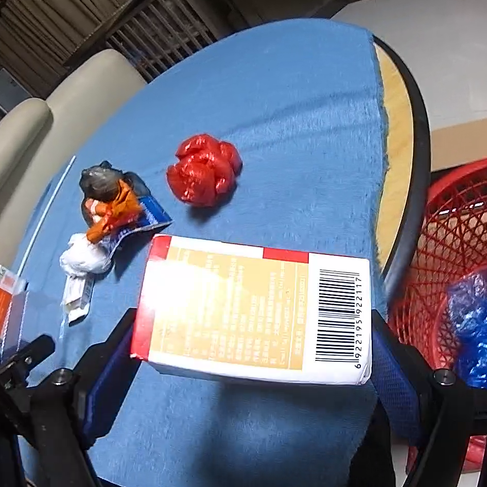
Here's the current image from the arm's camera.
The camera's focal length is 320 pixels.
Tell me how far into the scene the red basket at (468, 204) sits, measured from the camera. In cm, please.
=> 23.2 cm
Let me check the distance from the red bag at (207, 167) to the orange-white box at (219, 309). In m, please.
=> 0.192 m
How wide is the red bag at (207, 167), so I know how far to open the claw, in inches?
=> 2.1 in
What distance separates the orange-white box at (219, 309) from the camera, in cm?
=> 9.2 cm
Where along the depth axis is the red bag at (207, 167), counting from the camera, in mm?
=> 268 mm
